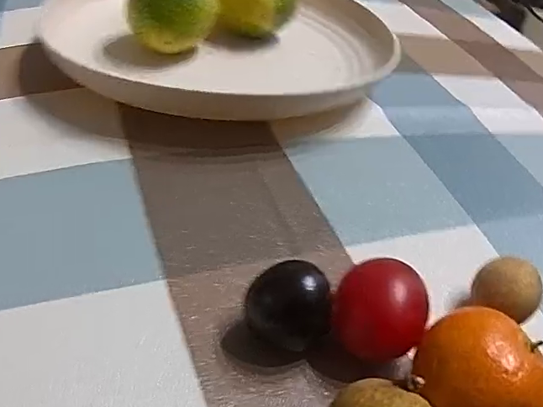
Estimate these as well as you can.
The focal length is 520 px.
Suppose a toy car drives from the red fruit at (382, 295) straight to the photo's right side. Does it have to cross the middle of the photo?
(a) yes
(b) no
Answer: (b) no
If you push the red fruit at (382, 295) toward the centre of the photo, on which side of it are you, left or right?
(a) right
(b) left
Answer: (a) right
